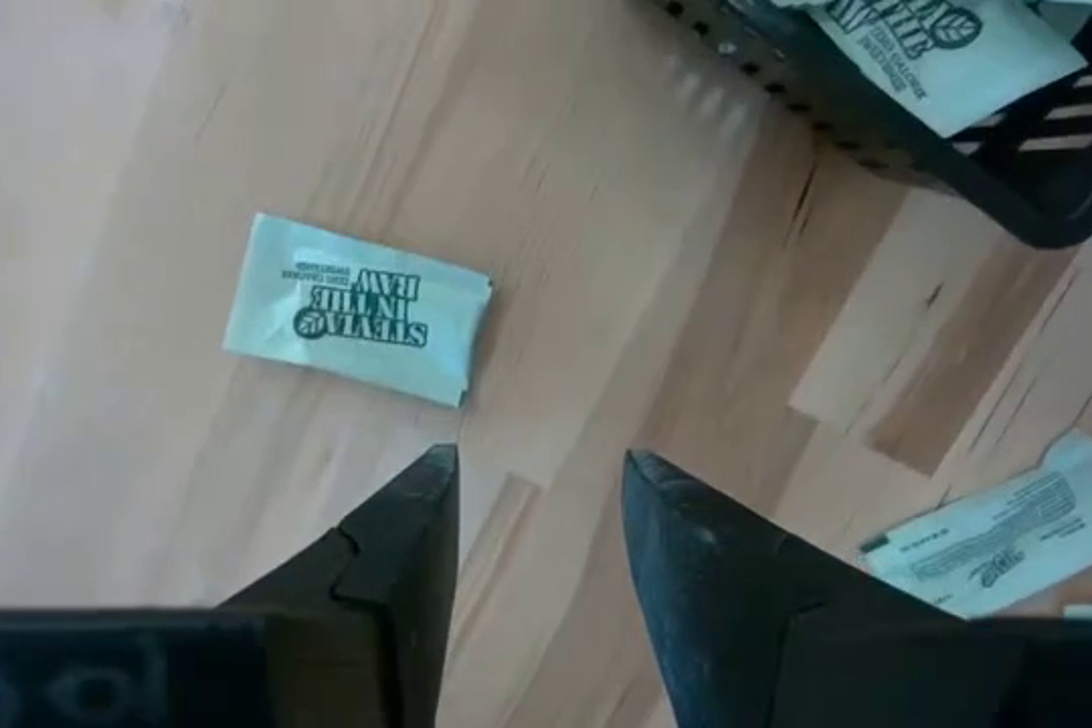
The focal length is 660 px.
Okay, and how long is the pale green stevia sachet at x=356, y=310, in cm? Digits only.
6.0
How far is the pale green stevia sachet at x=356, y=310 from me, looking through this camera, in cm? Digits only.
16.5
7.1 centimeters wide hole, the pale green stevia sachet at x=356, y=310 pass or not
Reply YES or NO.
YES
